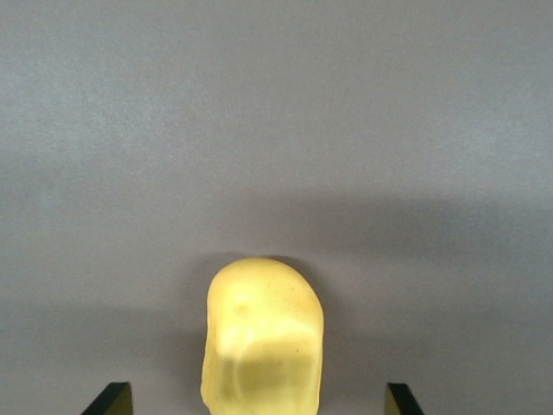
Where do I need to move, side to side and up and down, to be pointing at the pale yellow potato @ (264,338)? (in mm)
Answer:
1mm to the right and 25mm up to line up with the pale yellow potato @ (264,338).
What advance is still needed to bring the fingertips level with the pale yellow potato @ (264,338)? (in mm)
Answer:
14mm forward.
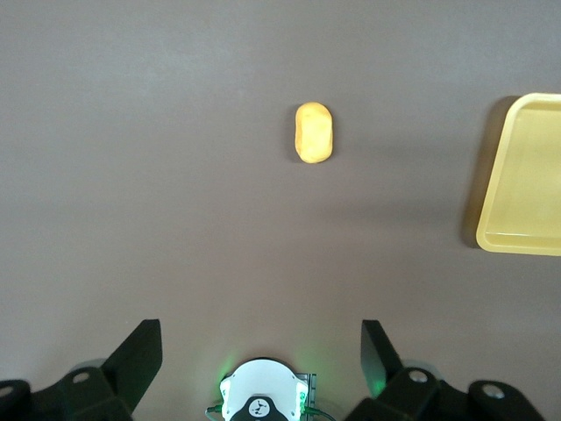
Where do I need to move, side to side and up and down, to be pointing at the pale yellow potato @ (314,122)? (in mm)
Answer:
56mm to the right and 169mm up to line up with the pale yellow potato @ (314,122).
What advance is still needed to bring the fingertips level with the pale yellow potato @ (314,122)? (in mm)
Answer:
364mm forward.
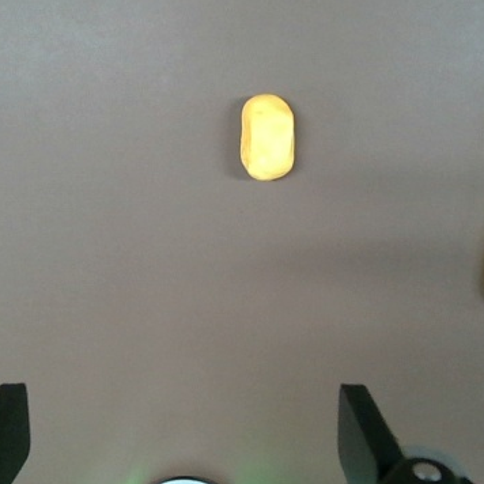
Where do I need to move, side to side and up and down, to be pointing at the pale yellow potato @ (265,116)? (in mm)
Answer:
61mm to the right and 137mm up to line up with the pale yellow potato @ (265,116).
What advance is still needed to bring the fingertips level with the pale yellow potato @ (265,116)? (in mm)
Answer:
407mm forward.
